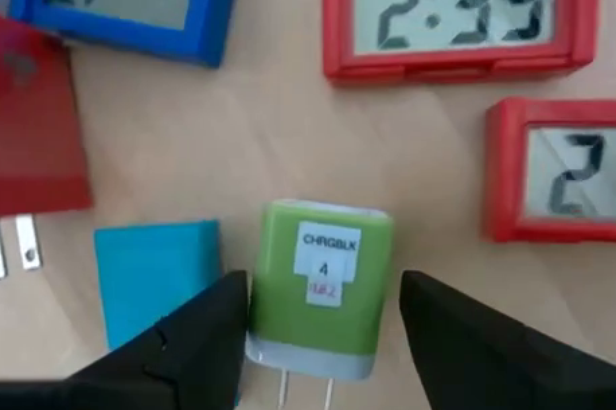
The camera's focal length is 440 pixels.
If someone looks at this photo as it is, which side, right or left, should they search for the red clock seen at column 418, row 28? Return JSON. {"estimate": "right"}
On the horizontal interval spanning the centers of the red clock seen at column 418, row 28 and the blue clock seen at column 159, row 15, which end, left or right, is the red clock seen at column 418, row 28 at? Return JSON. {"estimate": "right"}
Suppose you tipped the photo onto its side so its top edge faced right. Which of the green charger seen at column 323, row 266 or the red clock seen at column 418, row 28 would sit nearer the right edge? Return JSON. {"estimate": "the red clock"}
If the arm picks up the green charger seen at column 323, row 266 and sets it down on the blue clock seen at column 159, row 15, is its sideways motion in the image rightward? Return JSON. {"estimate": "no"}
